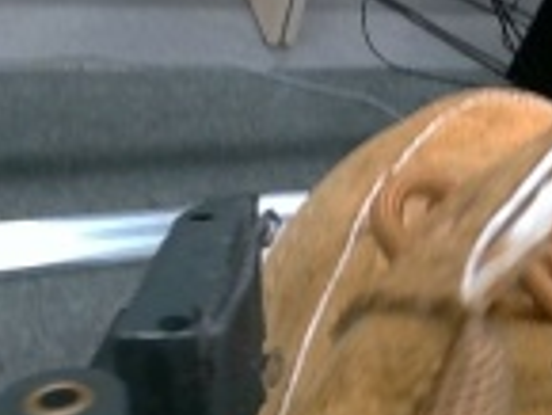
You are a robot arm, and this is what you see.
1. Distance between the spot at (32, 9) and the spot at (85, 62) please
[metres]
0.186 metres.
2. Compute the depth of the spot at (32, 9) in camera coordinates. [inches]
65.4 inches.
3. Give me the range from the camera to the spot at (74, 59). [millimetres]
1582 millimetres.
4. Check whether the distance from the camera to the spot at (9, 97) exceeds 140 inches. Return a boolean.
False
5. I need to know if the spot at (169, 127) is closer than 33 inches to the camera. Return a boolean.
False
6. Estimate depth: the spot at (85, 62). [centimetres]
158.3 centimetres.
